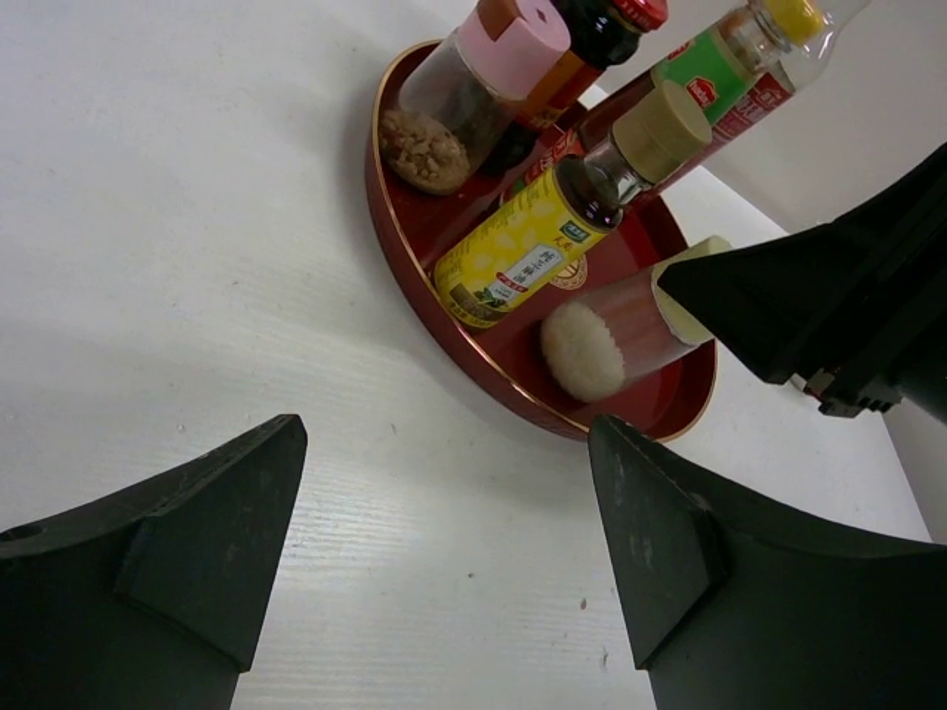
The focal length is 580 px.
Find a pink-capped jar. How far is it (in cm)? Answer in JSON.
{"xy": [459, 102], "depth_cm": 29.4}
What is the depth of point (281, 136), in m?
0.293
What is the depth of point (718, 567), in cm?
7.3
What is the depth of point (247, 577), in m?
0.112
